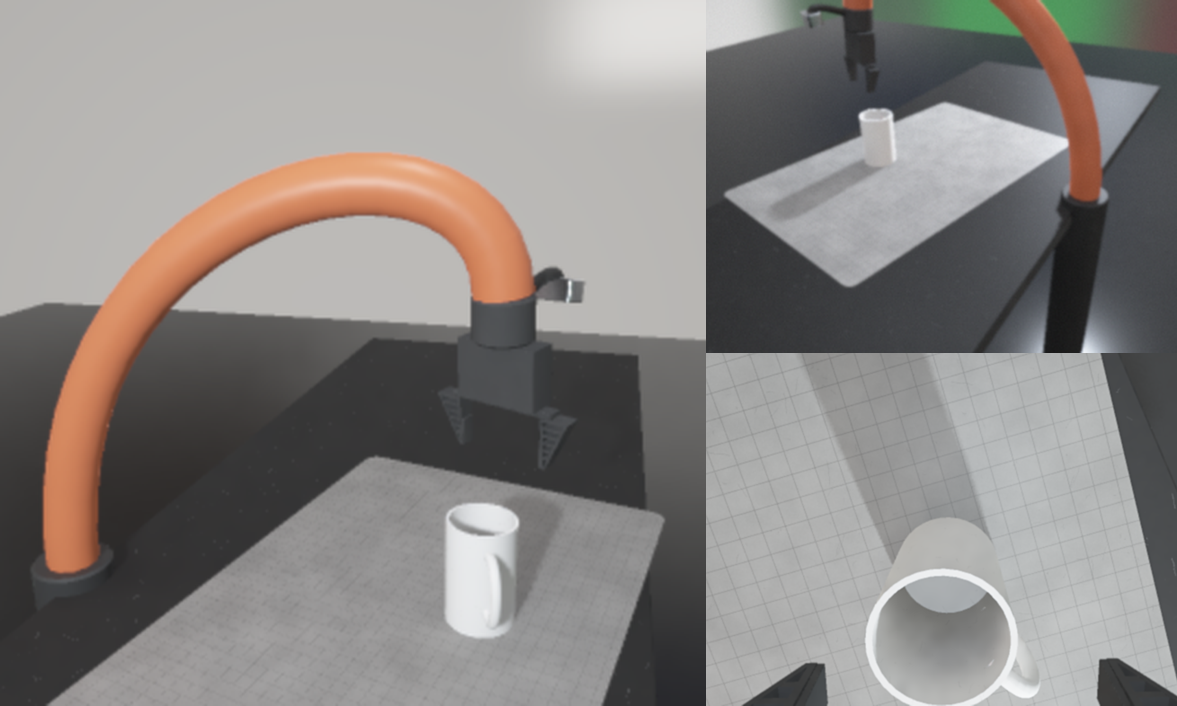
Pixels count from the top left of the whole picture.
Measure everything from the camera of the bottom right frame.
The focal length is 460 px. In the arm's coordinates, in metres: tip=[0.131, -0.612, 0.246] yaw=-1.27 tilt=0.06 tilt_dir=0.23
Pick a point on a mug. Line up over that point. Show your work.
Mug: pixel (947, 622)
Where the gripper would land: (961, 538)
Offset right in the picture ≈ -0.010 m
Offset up in the picture ≈ -0.055 m
Picture right, in the arm's axes = (cos(yaw), sin(yaw)) = (cos(-1.27), sin(-1.27)) = (0.296, -0.955)
Picture up, in the arm's axes = (-sin(yaw), cos(yaw)) = (0.955, 0.296)
Move = offset right × picture right + offset up × picture up = -0.010 × (0.296, -0.955) + (-0.055) × (0.955, 0.296) = (-0.055, -0.007) m
Goal = tip + move = (0.131, -0.612) + (-0.055, -0.007) = (0.076, -0.619) m
Length of the move = √((-0.055)² + (-0.007)²) = 0.055 m
Lined up before the move (within 0.02 m)? 0.055 ≥ 0.02, so no
